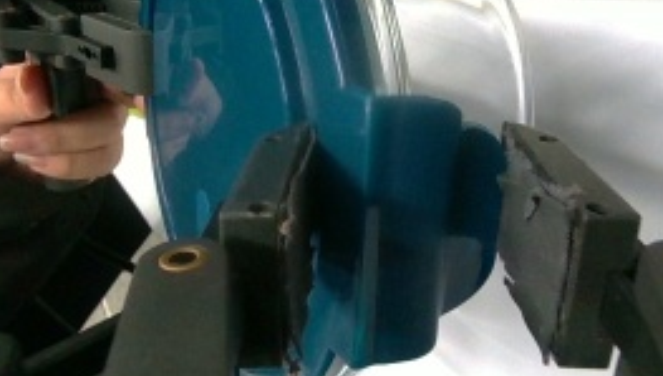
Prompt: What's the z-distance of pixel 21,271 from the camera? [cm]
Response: Roughly 40.0 centimetres.

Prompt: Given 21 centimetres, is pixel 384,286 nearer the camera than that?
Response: yes

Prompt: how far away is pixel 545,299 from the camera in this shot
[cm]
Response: Around 8.0 centimetres.

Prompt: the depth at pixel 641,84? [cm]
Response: I'd estimate 21.6 centimetres.

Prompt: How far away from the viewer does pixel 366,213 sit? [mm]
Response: Looks like 86 millimetres.

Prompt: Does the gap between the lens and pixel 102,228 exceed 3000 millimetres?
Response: no

